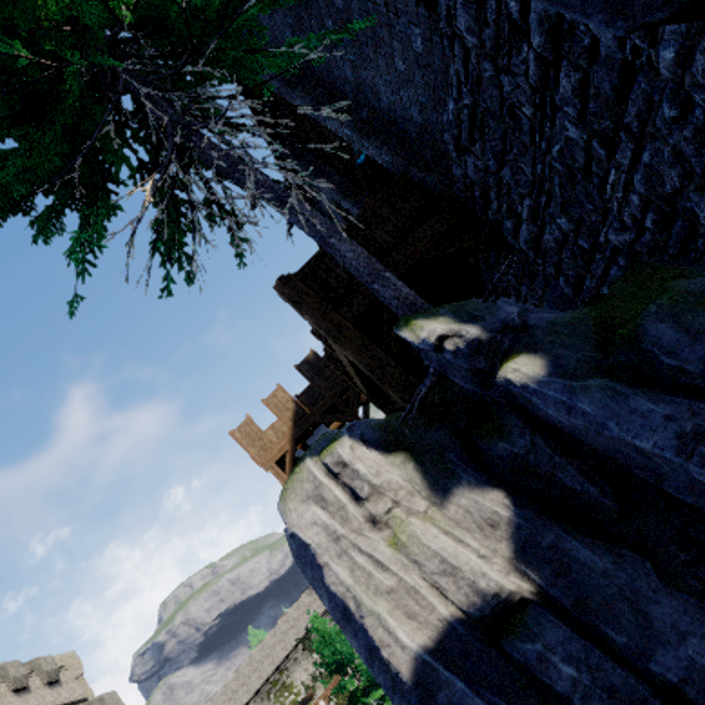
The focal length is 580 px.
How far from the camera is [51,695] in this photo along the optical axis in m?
43.4

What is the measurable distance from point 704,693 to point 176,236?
7.27m

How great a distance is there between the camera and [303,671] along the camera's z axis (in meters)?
57.7

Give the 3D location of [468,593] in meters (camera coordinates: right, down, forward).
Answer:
(0.80, 1.56, 3.99)

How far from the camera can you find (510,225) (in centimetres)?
762

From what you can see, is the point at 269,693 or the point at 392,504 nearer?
the point at 392,504

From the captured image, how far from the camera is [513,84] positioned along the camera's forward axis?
540 cm

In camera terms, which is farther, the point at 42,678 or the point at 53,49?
the point at 42,678

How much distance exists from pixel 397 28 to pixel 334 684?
37.0 meters

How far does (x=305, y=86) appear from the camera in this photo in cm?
1031

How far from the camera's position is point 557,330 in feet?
13.2

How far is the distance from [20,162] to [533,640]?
744 centimetres

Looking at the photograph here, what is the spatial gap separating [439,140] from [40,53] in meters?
5.21

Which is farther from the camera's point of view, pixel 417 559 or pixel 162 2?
pixel 162 2

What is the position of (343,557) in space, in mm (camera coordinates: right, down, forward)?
(-26, 1469, 4548)

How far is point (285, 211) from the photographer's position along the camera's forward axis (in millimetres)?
5818

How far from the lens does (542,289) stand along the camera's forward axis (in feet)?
29.8

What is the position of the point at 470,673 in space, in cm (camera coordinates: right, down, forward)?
(73, 188, 367)

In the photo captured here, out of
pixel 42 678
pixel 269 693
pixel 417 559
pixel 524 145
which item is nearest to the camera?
pixel 417 559

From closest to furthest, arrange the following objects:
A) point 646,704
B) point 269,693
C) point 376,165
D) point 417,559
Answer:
point 646,704 → point 417,559 → point 376,165 → point 269,693

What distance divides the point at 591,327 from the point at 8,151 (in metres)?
6.96

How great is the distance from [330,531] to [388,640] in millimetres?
973

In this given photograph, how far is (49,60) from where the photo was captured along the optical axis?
6.65 metres
